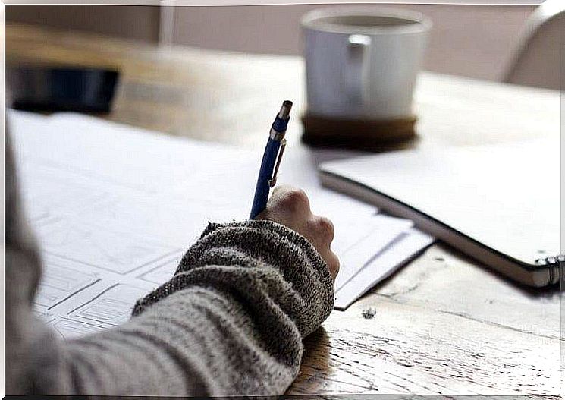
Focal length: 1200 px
Does the blue pen fit in 0.9 inches of space side to side? True or false? true
Report the depth value at the blue pen. Round it. 32 inches
Distance, the blue pen seen at 271,159 to the notebook seen at 472,200? Round it. 10 inches
